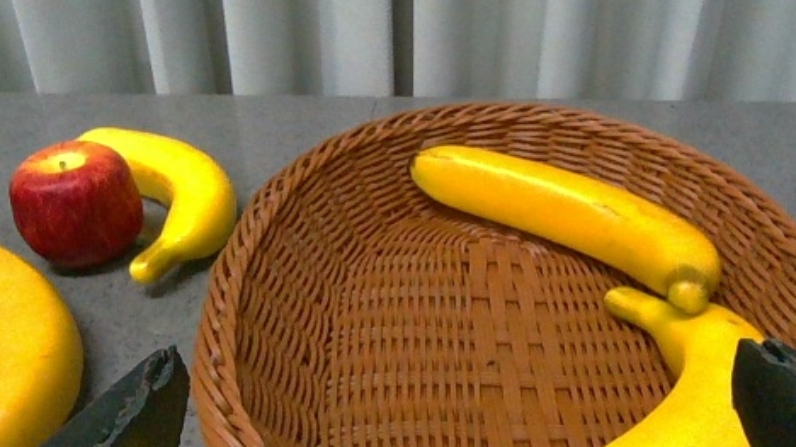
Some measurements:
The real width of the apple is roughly 6.6 cm.
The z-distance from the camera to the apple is 36.1 cm.
